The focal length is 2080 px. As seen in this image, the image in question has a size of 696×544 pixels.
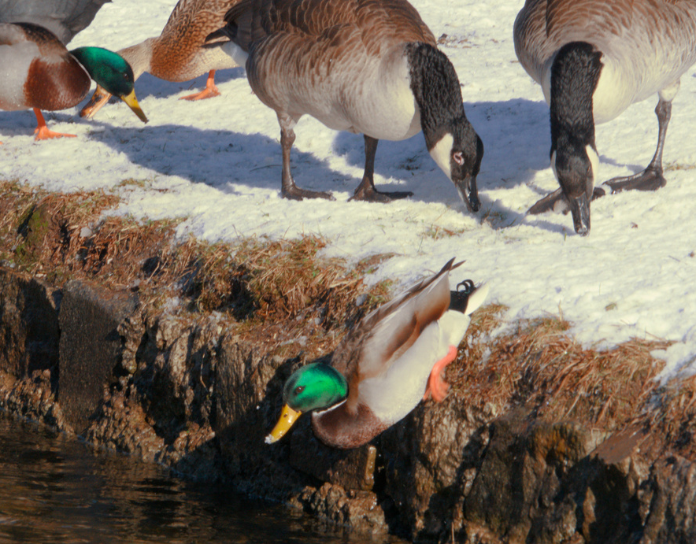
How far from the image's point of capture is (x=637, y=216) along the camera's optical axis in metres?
14.4

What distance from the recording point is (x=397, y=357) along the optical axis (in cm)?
1034

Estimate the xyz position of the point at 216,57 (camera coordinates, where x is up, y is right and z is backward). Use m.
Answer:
(2.21, -1.35, -21.38)

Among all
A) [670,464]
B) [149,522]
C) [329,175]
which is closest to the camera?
[670,464]

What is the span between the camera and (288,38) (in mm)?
15290

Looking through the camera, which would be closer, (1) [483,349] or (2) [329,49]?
(1) [483,349]

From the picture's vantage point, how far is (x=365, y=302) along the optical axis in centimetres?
1212

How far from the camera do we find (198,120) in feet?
67.5

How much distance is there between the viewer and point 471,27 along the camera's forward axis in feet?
79.8

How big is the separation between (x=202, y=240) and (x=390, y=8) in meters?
2.51

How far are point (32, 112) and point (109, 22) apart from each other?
4.02m

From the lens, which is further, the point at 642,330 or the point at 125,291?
the point at 125,291

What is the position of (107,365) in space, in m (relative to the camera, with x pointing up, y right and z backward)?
(-0.62, -1.59, -13.68)

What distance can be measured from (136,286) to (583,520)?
16.2 feet

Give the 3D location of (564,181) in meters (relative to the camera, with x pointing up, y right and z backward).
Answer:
(0.58, 1.38, -13.22)

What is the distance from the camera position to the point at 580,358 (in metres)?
10.4

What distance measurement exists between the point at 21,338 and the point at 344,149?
4914mm

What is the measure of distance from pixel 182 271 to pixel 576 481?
453 centimetres

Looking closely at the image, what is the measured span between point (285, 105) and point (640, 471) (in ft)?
22.8

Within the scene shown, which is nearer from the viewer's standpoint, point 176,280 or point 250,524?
point 250,524

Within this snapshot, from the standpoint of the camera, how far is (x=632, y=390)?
1001cm

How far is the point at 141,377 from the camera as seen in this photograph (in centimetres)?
1340

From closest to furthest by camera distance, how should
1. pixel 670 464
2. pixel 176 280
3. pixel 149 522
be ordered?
pixel 670 464
pixel 149 522
pixel 176 280
